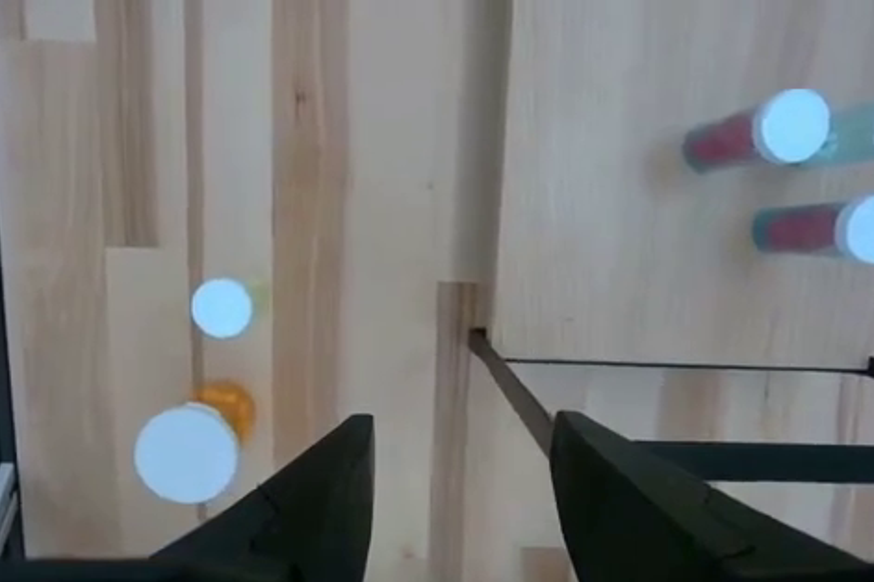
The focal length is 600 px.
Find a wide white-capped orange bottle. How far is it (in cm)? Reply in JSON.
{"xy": [188, 451], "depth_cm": 26.8}
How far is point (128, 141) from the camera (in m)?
0.31
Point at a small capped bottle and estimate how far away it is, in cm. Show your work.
Position in the image: (219, 308)
Edges: (192, 308), (253, 308)
Size in the image = 253 - 192 = 61 px
Real size ~ 2.7 cm
Depth = focal length * real size / size in the image = 600 * 2.7 / 61 = 26.6 cm
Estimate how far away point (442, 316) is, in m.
0.33
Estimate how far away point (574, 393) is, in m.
0.34
